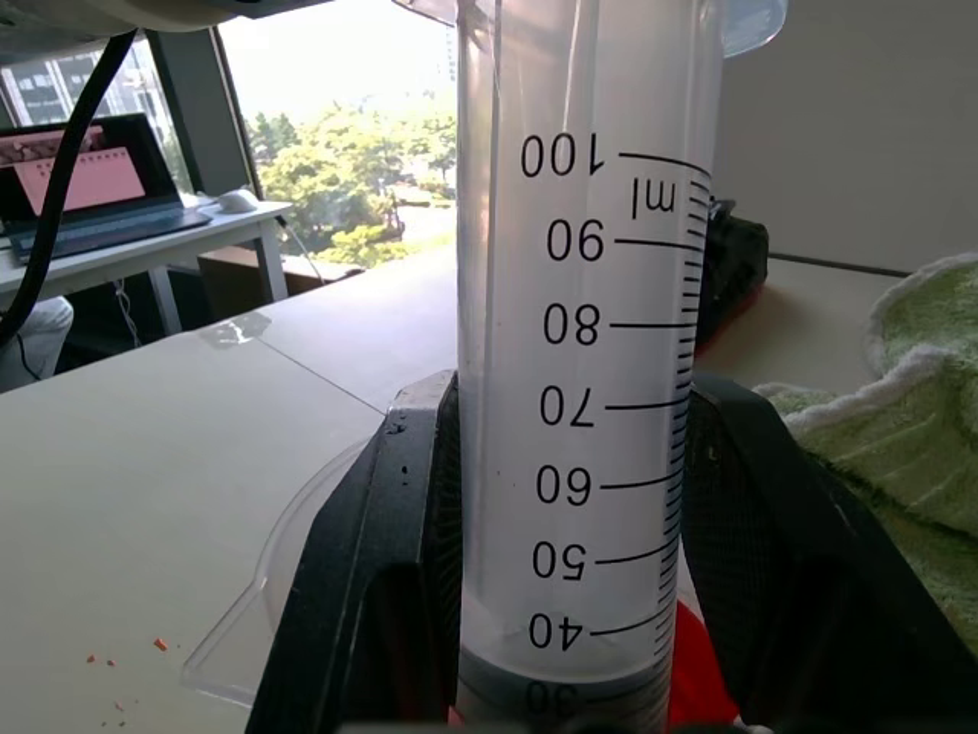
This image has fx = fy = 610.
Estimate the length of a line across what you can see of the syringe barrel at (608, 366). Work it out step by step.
Actual size: about 3.0 cm
Endpoints: (459, 366), (691, 366)
Apparent size = 691 - 459 = 232 px
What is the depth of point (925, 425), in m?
0.219
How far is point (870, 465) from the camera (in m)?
0.225
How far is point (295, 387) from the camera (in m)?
0.445
